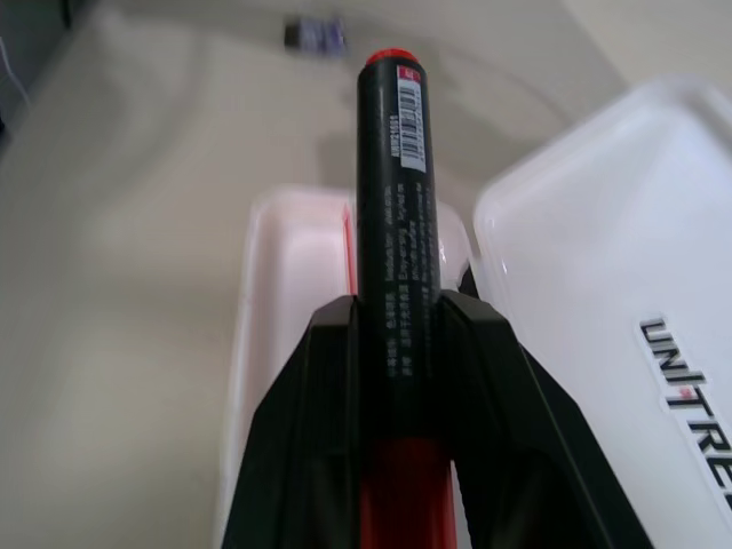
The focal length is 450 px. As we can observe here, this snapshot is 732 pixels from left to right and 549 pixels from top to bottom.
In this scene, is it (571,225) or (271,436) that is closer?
(271,436)

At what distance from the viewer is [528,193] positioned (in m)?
0.172

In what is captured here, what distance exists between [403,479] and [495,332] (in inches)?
1.17

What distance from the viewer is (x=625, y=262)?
0.456ft

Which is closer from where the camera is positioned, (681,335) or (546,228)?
(681,335)

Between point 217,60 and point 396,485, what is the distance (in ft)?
0.864

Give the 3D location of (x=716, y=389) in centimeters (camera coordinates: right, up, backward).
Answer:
(9.0, -2.9, -11.2)

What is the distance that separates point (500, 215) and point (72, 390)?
6.44 inches

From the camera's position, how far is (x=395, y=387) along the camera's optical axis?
79 millimetres

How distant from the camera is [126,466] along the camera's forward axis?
0.133 metres

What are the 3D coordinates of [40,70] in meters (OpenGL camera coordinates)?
(-0.168, 0.107, -0.233)

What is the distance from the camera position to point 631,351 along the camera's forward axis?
0.129m

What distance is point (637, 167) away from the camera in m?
0.145

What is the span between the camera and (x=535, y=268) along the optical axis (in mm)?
161

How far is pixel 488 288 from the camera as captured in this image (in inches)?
6.80

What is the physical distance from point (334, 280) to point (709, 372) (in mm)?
123

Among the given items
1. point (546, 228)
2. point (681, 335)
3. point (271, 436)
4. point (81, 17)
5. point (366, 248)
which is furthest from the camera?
point (81, 17)

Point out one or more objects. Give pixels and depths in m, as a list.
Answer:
- black barrel (389, 195): 0.095 m
